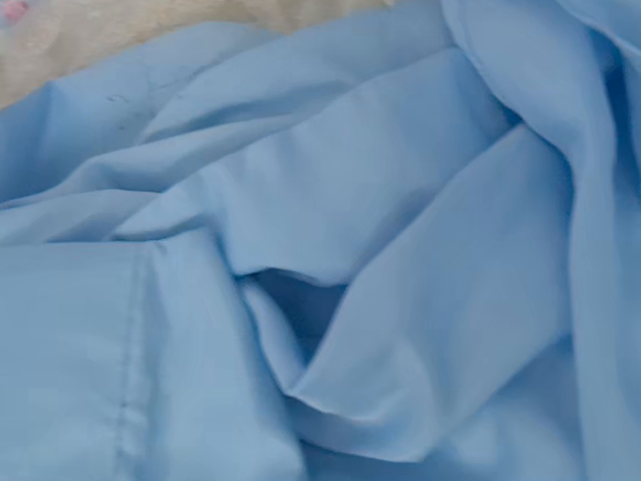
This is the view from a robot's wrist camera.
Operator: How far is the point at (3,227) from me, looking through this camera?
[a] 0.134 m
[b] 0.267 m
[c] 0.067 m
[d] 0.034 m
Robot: b
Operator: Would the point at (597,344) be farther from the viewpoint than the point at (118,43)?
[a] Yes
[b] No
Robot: b
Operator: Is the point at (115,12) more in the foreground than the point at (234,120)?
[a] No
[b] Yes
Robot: a
